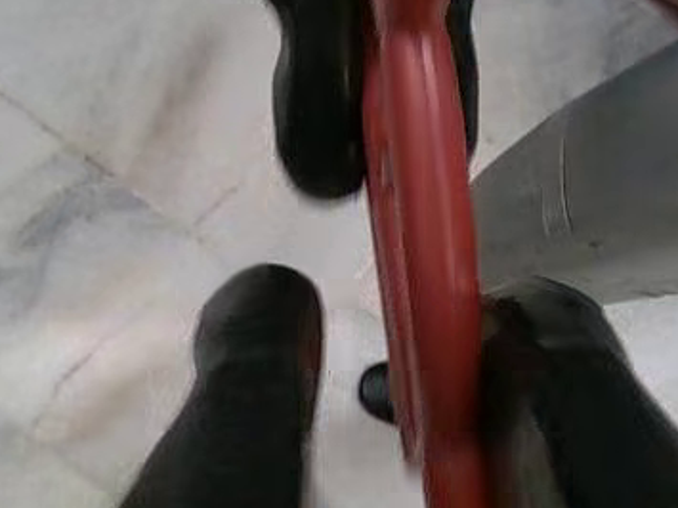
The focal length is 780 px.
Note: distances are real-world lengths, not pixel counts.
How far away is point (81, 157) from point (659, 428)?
932mm

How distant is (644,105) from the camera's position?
27.3 centimetres

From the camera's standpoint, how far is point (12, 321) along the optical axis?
0.85 metres

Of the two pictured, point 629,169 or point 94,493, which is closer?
point 629,169

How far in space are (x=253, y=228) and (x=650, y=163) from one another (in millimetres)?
676

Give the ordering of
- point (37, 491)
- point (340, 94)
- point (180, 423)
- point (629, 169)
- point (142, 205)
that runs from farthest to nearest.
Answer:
point (142, 205) > point (37, 491) > point (629, 169) > point (340, 94) > point (180, 423)

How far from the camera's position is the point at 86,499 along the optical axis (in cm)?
79.0

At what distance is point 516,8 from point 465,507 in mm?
1048

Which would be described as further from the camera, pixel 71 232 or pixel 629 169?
pixel 71 232

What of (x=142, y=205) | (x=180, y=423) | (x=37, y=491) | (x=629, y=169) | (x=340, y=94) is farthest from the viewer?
(x=142, y=205)

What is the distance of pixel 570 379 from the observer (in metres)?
0.07

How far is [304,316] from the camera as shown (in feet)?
0.30

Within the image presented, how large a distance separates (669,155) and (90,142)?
793mm

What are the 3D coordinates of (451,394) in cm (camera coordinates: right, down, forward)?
(1.2, 1.5, 8.5)

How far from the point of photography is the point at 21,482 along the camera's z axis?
79.1 centimetres

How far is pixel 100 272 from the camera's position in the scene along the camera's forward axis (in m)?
0.88

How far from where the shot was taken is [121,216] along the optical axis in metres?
0.90

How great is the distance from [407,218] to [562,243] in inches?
9.27

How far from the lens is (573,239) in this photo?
0.30m

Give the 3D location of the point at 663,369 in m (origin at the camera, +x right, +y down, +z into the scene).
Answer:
(0.373, 0.133, 0.895)

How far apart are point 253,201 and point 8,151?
29.5 cm

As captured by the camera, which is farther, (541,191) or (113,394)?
(113,394)

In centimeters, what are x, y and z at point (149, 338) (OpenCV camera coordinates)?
(-20.8, 9.3, 85.4)
